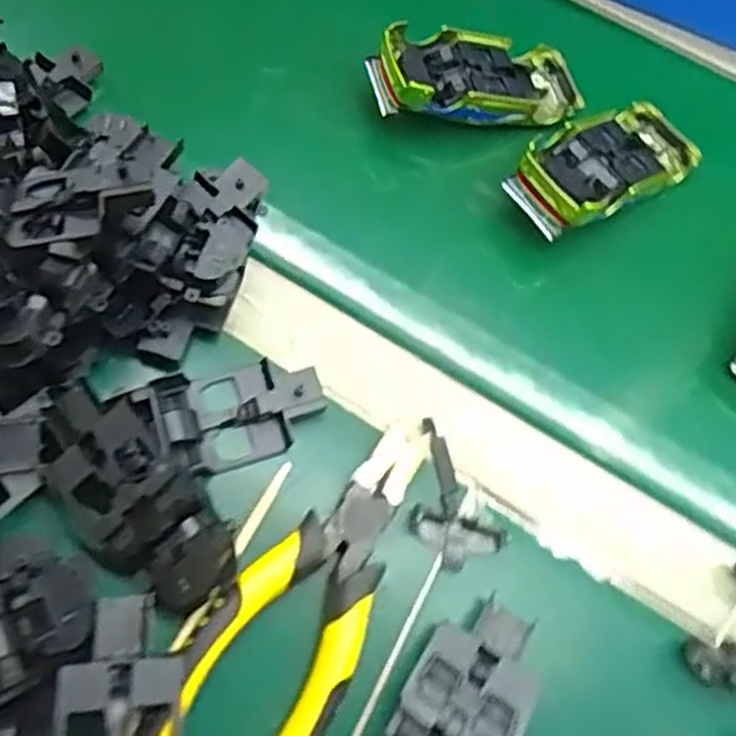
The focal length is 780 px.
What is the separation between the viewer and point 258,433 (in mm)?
367

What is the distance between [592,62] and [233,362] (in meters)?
0.366

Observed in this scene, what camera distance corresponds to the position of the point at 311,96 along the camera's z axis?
45.3 centimetres

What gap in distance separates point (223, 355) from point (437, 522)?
0.123 meters

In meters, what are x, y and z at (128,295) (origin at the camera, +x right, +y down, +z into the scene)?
(-0.112, -0.036, 0.359)

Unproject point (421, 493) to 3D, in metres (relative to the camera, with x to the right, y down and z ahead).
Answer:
(0.022, 0.052, 0.372)

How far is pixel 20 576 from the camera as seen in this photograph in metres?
0.315

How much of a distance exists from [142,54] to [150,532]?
38.5 centimetres

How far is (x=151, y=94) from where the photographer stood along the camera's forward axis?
572 mm

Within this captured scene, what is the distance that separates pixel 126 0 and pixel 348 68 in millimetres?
206

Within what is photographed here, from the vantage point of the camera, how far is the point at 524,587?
1.222 feet

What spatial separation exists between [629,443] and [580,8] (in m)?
0.303

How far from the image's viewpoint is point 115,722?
12.00 inches

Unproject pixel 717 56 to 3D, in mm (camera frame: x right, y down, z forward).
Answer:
(239, -216, 522)

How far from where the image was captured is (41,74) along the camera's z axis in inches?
15.98

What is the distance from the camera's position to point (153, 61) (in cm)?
55.3

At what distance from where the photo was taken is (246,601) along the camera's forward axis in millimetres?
333
